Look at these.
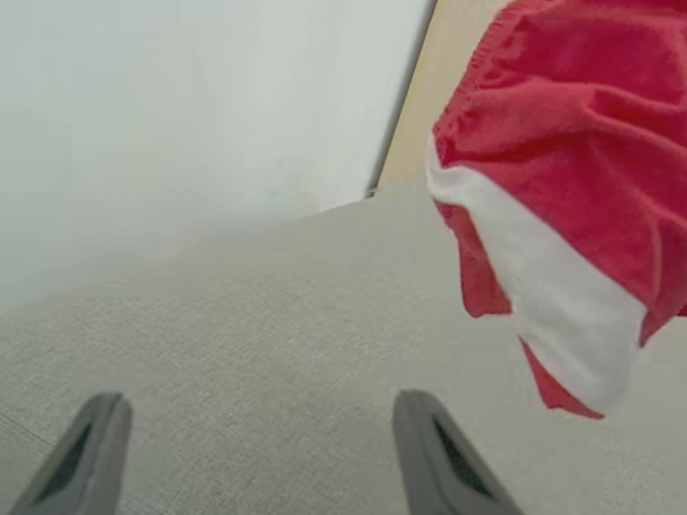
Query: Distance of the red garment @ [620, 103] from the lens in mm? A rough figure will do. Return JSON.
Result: {"result_mm": 228}
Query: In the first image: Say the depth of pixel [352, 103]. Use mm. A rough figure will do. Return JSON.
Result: {"result_mm": 1444}
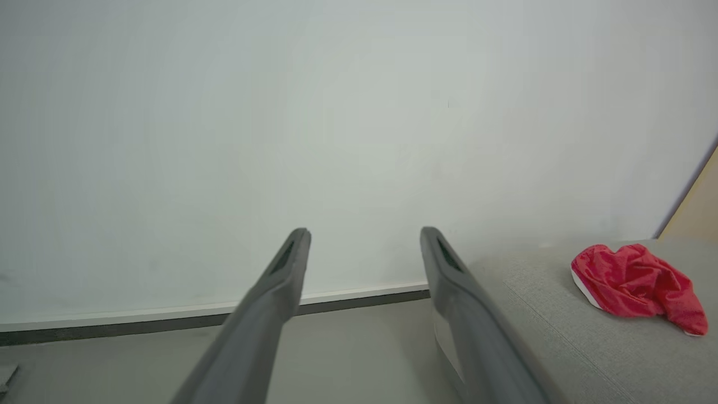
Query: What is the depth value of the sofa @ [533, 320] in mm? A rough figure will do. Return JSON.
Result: {"result_mm": 442}
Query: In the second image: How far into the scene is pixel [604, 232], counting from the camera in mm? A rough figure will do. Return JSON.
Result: {"result_mm": 1093}
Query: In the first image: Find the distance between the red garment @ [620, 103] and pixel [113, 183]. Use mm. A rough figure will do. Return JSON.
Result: {"result_mm": 723}
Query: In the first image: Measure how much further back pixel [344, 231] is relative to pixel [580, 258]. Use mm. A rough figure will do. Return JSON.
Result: {"result_mm": 515}
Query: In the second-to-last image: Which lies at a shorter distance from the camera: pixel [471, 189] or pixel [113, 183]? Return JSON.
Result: {"result": "pixel [471, 189]"}
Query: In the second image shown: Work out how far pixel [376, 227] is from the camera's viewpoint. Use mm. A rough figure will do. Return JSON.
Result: {"result_mm": 720}
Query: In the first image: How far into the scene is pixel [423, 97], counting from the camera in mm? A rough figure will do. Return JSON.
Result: {"result_mm": 1566}
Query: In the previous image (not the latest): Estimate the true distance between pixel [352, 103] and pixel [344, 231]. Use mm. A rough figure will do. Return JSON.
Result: {"result_mm": 752}
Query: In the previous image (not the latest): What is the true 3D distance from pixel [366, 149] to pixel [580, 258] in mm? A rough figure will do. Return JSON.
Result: {"result_mm": 1423}
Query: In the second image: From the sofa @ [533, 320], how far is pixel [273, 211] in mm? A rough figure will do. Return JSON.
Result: {"result_mm": 537}
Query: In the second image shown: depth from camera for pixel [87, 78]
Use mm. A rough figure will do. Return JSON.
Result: {"result_mm": 406}
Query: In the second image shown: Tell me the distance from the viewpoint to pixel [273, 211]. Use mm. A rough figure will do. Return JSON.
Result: {"result_mm": 609}
